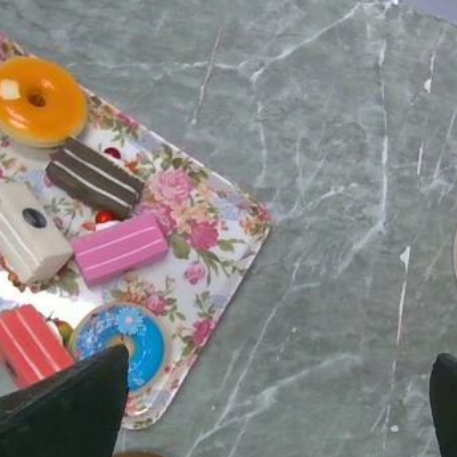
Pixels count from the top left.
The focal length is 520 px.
Input: Suppose a robot must pull the orange doughnut, not push it, so it ends up further off-centre in the image. Which side of the orange doughnut should the gripper hold, left or right?
Output: left
Input: Facing the same way as the lens, would the orange doughnut be off to your right or left?
Output: left
